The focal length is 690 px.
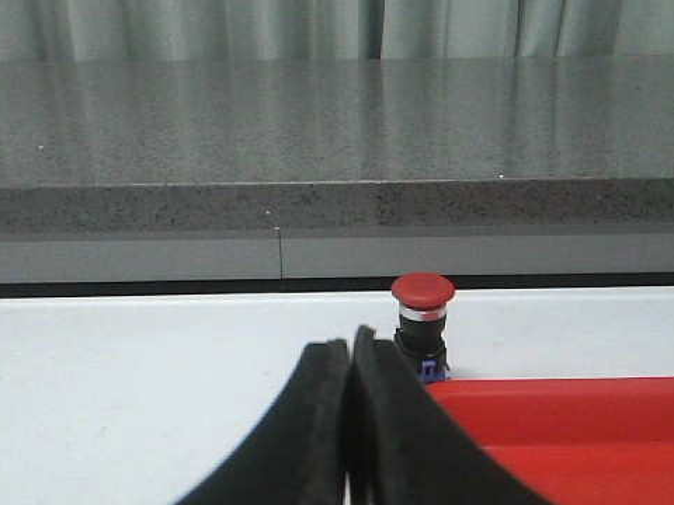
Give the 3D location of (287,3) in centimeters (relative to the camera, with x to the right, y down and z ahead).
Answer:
(-7.7, -38.5, 105.5)

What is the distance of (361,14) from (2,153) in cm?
61.4

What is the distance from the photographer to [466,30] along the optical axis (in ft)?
3.50

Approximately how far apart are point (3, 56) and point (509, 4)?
78.3 centimetres

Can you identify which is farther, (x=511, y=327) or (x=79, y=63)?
(x=79, y=63)

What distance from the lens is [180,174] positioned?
560mm

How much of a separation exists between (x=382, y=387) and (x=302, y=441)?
0.02 meters

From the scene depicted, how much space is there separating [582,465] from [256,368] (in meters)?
0.22

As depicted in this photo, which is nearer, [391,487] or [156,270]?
[391,487]

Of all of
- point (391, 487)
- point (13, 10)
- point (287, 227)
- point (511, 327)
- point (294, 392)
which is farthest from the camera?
point (13, 10)

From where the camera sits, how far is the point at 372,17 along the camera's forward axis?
3.541ft

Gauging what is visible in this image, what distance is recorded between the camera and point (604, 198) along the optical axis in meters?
0.54

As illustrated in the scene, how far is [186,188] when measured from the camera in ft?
1.77

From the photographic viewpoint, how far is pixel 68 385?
0.47m

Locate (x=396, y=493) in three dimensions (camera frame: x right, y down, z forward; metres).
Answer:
(0.006, 0.025, 0.074)

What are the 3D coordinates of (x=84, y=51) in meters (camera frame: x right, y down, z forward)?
(-0.391, -0.313, 1.070)

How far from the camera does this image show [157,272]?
0.58m

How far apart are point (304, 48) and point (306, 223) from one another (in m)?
0.63

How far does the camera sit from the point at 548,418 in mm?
396

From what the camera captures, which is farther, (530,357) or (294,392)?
(530,357)

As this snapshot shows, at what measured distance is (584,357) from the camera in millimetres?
482

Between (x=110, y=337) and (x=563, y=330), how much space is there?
13.30 inches

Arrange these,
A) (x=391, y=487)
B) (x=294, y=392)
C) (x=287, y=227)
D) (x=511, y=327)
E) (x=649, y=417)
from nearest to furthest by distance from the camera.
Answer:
(x=391, y=487), (x=294, y=392), (x=649, y=417), (x=511, y=327), (x=287, y=227)
